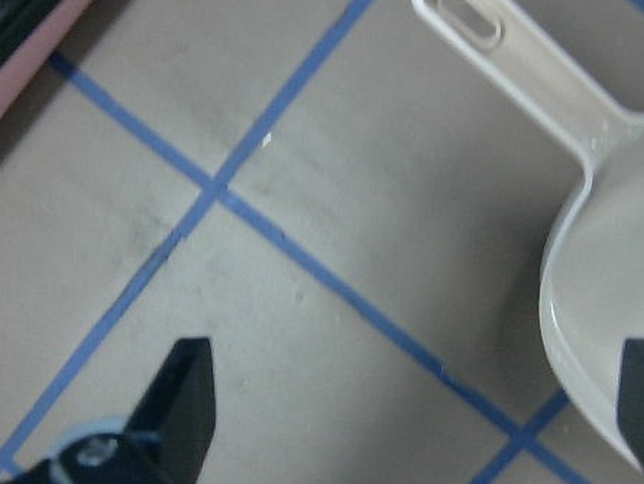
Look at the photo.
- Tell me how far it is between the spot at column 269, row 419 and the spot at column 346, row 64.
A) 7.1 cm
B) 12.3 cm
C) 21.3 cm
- C) 21.3 cm
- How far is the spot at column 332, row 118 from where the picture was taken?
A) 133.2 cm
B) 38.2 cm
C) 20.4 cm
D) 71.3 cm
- B) 38.2 cm
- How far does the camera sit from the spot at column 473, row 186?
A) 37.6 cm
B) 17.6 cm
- A) 37.6 cm
